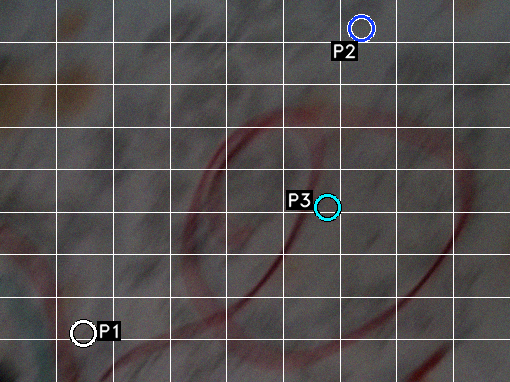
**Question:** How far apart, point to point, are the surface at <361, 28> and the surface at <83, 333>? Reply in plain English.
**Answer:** I'd say 17.0 centimetres.

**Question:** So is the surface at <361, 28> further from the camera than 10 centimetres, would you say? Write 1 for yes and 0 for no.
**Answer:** 1

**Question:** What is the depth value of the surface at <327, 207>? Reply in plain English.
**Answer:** About 26.9 centimetres from the camera.

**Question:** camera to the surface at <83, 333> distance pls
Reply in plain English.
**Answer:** Looks like 28.2 centimetres.

